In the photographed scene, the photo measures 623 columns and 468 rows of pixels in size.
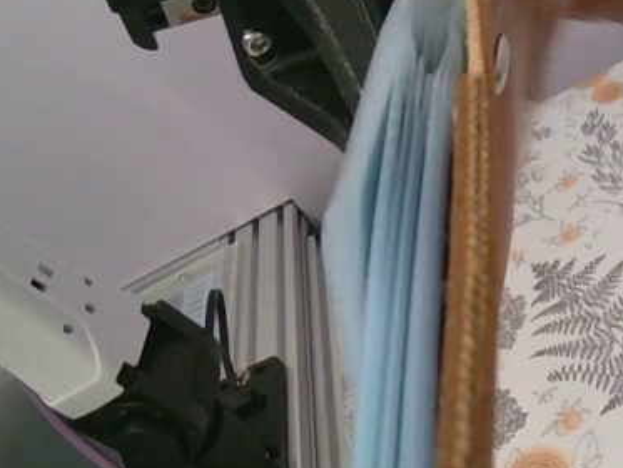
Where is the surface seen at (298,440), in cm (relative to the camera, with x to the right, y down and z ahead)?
(-0.9, 15.0, 51.8)

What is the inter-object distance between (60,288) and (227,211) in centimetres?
37.0

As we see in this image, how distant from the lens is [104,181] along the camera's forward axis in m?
0.735

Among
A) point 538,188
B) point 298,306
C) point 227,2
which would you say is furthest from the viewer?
point 298,306

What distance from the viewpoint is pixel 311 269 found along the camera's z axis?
2.144 ft

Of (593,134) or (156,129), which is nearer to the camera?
(593,134)

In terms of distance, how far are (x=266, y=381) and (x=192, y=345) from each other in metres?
0.135

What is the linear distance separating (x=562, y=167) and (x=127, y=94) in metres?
0.387

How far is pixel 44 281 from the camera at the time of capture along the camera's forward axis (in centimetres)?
39.1

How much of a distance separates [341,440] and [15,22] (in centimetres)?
43.4

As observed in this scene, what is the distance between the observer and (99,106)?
68.7 cm

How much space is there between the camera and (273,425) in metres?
0.531

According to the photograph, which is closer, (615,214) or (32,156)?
(615,214)

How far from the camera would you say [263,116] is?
695 mm

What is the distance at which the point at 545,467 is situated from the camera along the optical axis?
0.392m

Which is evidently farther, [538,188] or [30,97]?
[30,97]

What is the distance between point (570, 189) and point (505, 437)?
21.2 centimetres

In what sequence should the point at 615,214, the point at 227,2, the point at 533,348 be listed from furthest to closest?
1. the point at 615,214
2. the point at 533,348
3. the point at 227,2

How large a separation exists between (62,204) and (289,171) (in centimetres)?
22.7

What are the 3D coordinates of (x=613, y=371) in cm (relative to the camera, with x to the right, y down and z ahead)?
(18.2, 8.3, 40.7)

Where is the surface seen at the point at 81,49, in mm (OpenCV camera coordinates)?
(-191, -154, 654)

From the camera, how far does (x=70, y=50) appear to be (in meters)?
0.655

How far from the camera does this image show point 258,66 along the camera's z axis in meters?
0.164
